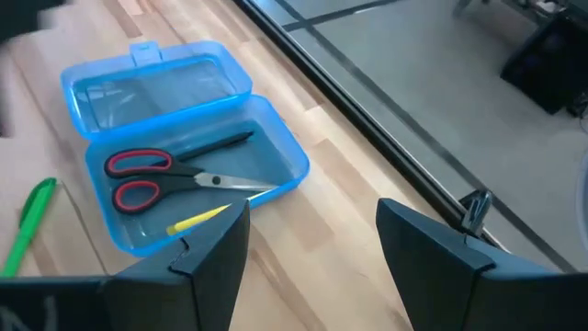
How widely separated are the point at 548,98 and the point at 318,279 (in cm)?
282.1

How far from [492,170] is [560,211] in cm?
43.9

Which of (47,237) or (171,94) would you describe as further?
(171,94)

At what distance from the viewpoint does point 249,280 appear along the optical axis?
0.305 meters

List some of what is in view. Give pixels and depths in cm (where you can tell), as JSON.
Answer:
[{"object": "black pen", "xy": [216, 142], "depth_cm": 37.5}, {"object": "blue supply box", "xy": [233, 145], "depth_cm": 38.6}, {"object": "yellow pen", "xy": [198, 219]}, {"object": "red-handled scissors", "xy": [151, 179], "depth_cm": 32.0}]

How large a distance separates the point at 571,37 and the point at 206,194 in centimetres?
281.2

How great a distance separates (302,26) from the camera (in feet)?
7.107

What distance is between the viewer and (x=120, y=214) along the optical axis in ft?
1.005

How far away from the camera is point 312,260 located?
33.0 cm

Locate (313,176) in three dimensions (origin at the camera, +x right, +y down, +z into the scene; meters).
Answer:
(0.028, 0.015, 0.390)

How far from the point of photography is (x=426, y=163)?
1743mm

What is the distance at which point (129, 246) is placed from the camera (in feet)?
0.949

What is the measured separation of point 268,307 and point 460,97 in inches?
91.58

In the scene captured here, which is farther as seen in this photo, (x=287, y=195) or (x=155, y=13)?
(x=155, y=13)

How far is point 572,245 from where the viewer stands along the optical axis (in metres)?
1.645

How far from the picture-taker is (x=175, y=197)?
13.01 inches

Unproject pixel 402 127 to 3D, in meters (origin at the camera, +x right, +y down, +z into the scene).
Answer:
(0.684, -0.230, 1.852)
